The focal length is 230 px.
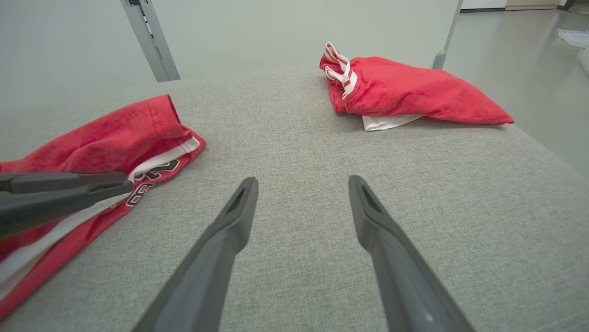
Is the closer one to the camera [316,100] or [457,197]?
[457,197]

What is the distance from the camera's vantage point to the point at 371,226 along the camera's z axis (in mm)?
80

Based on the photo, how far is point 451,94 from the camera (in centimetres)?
26.2

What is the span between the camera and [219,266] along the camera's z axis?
6.7cm

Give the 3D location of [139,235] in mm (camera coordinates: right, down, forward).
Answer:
(-123, 55, 177)

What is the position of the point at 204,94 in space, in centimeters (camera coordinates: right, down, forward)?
(-13.7, -10.8, 34.5)

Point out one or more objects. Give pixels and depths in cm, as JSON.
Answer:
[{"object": "garment", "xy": [115, 133], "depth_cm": 19.3}]

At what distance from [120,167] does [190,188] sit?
0.06 m

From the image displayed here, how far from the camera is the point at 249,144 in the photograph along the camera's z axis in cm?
24.7

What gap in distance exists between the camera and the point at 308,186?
0.21m

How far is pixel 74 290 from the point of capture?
15.2cm

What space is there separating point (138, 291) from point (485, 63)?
241.3 cm

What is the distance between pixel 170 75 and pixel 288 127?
0.65 m

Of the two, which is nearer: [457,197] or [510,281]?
[510,281]

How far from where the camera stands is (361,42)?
775mm

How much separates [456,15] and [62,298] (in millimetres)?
1138

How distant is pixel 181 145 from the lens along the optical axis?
21.2cm

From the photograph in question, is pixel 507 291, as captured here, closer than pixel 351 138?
Yes
